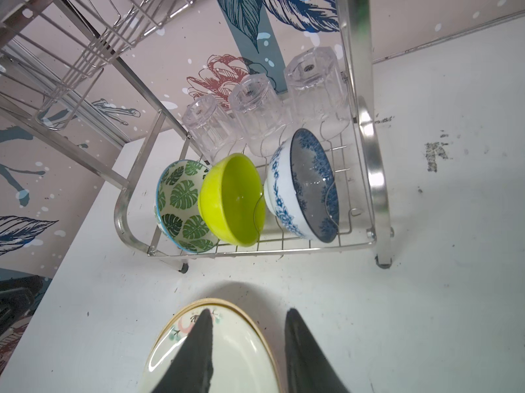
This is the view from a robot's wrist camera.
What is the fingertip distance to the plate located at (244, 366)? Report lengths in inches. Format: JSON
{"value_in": 8.0}
